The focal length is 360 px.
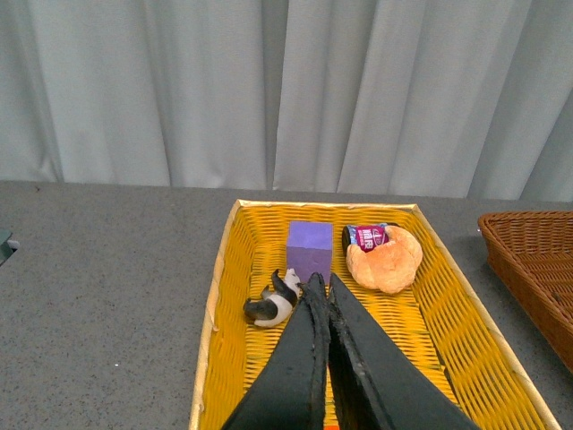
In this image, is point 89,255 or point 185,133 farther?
point 185,133

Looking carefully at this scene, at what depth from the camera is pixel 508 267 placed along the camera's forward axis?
463 millimetres

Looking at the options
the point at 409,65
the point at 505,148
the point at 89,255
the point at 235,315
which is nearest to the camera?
the point at 235,315

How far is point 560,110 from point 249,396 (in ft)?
2.511

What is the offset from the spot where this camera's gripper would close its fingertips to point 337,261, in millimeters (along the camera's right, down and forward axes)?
(63, 40, 414)

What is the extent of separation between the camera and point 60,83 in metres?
0.572

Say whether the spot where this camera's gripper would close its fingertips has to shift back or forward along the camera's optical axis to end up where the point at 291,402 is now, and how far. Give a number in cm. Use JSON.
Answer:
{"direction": "back", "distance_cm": 4.3}

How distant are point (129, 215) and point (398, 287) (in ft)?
1.446

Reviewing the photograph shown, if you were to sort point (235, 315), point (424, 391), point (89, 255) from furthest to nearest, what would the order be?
point (89, 255)
point (235, 315)
point (424, 391)

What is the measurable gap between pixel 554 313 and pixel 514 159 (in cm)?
39.3

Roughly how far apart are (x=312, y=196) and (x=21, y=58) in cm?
53.4

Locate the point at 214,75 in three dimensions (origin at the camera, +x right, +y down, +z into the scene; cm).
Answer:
(-11.4, -23.1, 56.7)

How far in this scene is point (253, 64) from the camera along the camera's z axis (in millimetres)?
555

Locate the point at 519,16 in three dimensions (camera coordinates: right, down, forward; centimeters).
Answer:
(35.2, -30.7, 53.3)

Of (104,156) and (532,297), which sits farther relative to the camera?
(104,156)

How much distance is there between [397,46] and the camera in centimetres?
53.3

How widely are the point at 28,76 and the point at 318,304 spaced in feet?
2.327

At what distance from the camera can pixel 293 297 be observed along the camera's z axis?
0.420m

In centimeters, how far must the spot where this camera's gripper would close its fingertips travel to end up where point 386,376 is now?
4.0

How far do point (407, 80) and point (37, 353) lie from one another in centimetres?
61.8

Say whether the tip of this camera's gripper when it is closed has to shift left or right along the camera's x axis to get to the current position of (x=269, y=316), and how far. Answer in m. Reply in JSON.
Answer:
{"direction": "left", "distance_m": 0.028}

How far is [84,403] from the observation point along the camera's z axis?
336 millimetres

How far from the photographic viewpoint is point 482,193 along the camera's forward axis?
725mm

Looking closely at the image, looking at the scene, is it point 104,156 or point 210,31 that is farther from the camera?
point 104,156

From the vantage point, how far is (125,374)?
362 mm

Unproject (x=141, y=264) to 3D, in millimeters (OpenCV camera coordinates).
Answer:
(-202, 61, 499)

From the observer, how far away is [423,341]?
408 mm
